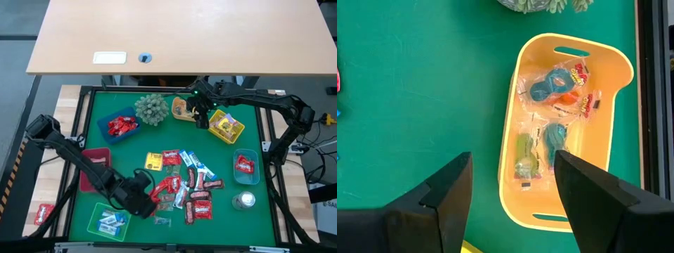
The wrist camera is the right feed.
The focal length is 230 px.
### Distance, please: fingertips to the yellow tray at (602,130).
~14.7 cm.

